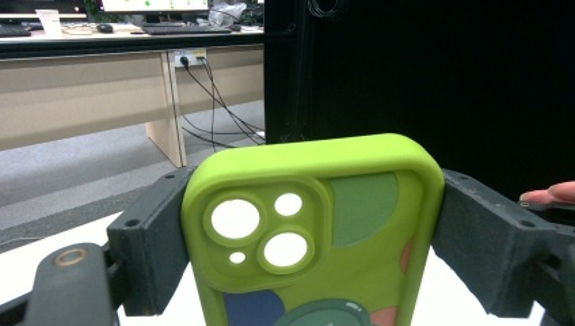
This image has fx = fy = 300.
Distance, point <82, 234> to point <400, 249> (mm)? 452
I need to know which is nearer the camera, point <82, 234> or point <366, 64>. point <82, 234>
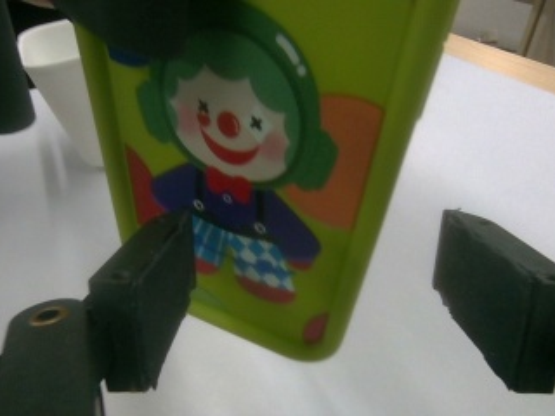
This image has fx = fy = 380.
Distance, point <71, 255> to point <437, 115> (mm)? 314
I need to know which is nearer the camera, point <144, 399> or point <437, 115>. point <144, 399>
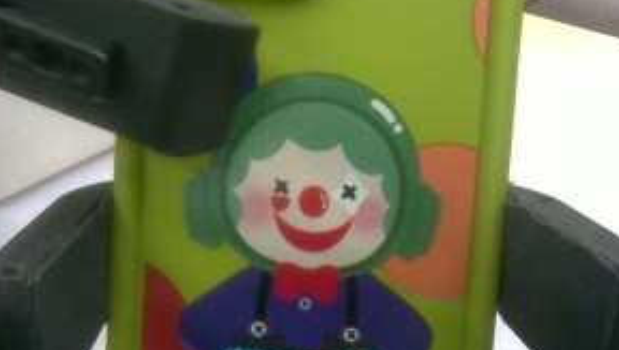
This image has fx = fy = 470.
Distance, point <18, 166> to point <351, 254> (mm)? 264
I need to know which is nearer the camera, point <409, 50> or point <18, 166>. point <409, 50>
